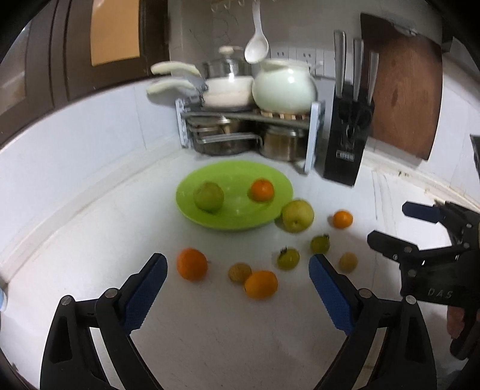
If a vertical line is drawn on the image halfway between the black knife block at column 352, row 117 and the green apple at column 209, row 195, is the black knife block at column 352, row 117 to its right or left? right
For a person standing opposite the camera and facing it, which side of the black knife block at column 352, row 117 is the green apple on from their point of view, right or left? right
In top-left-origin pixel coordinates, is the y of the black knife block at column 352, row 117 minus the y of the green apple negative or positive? negative
